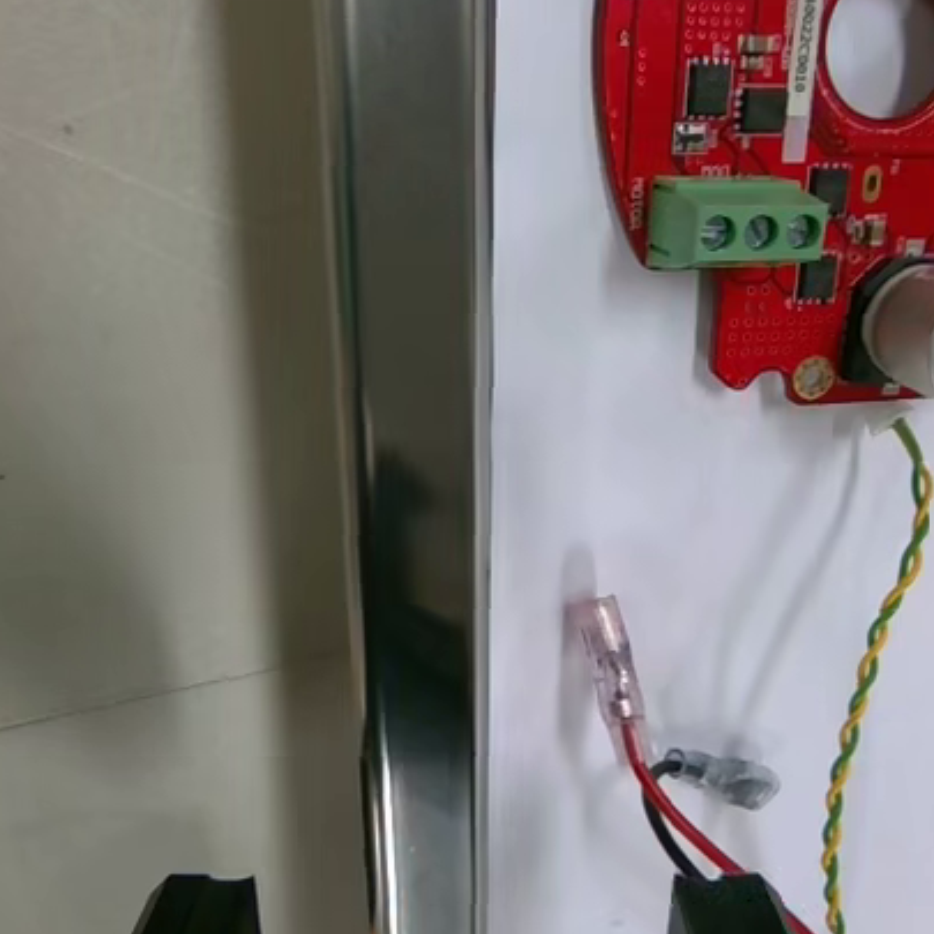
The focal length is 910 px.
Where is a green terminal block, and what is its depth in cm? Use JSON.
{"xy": [734, 220], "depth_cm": 10.9}
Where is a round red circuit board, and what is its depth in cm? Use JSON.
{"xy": [729, 47], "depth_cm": 11.0}
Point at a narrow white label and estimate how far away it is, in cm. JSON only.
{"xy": [803, 24], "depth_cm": 11.1}
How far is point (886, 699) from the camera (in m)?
0.170
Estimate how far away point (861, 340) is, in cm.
12.5
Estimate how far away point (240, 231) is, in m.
0.100
